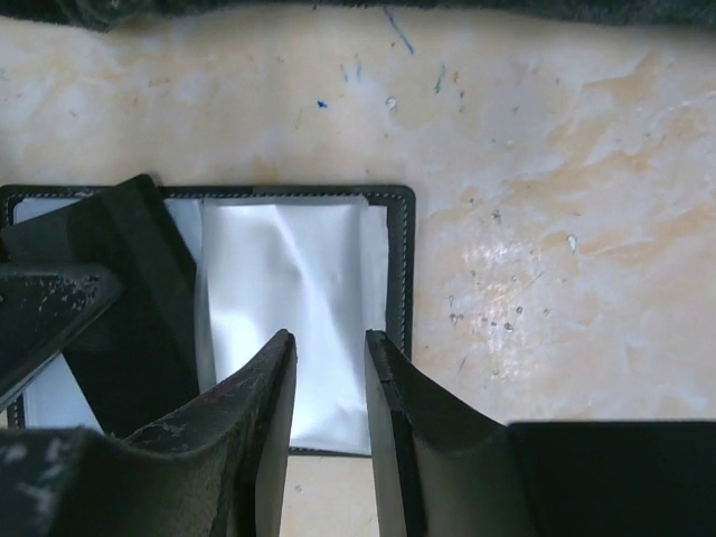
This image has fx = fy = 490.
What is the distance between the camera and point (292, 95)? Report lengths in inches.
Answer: Approximately 7.0 in.
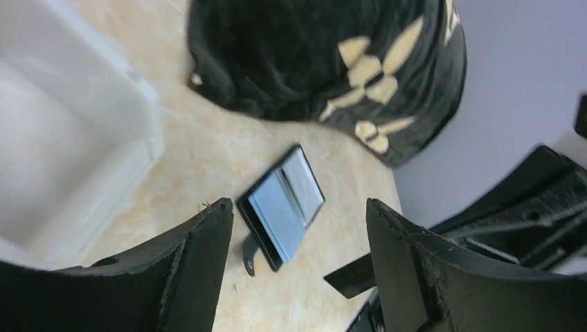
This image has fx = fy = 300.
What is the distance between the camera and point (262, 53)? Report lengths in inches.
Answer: Approximately 12.6 in.
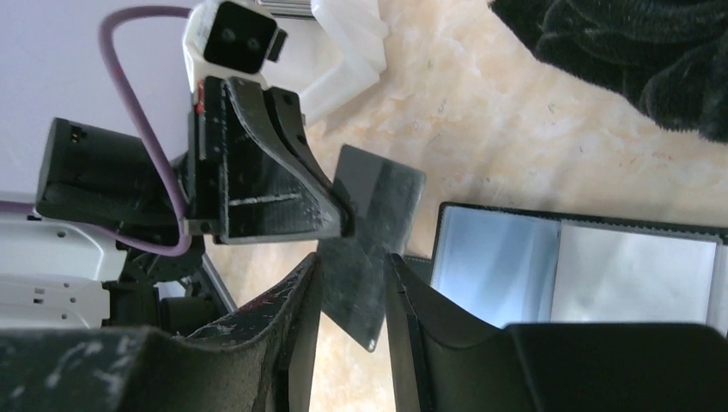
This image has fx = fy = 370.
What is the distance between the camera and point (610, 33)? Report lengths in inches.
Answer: Approximately 6.3 in.
